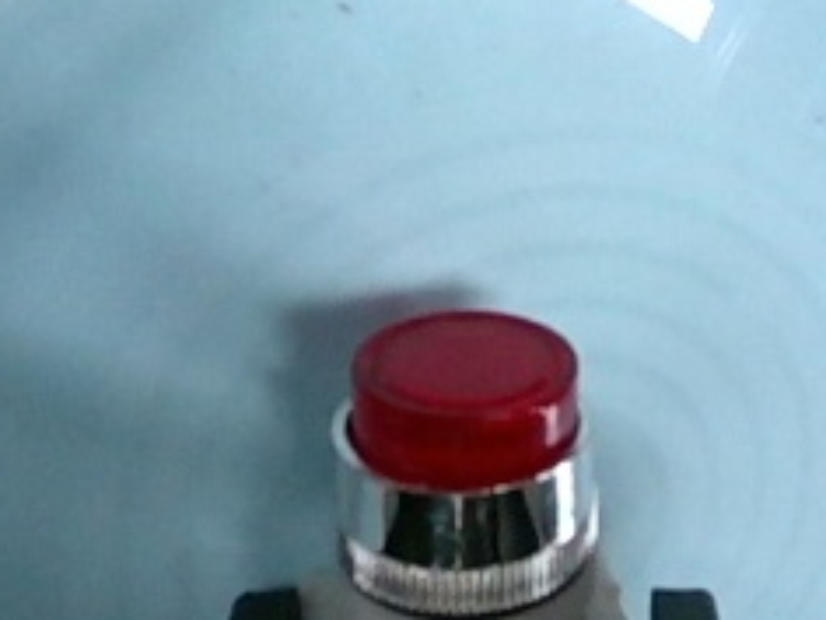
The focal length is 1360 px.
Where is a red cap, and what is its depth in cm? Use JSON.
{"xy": [463, 394], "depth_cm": 13.0}
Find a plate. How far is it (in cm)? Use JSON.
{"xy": [687, 68], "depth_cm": 15.1}
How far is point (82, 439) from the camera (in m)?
0.14
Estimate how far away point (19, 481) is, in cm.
14.1
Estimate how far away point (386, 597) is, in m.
0.13
